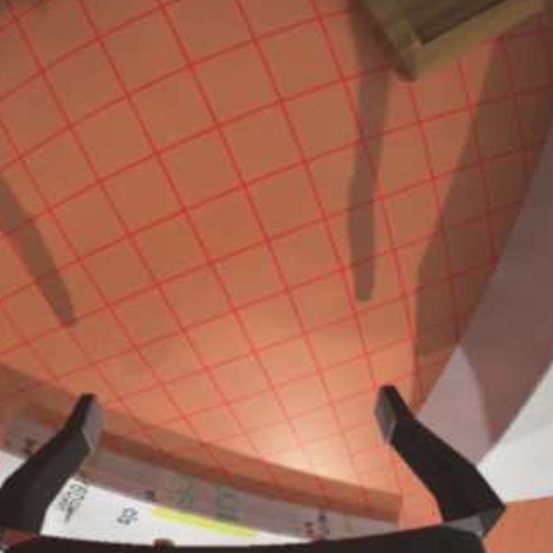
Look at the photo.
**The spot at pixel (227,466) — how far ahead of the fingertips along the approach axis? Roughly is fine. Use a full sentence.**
Measured along the approach axis, the fingertips are short of the spot at pixel (227,466) by 2 cm.

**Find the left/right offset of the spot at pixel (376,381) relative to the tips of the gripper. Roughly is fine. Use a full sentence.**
In the left-right direction, the spot at pixel (376,381) is displaced from the claw by 6 cm right.

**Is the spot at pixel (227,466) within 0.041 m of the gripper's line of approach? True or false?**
false

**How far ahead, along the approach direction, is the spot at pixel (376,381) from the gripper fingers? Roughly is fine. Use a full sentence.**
Counting only the direction the gripper points, the spot at pixel (376,381) is ahead of the jaw tips by 2 cm.

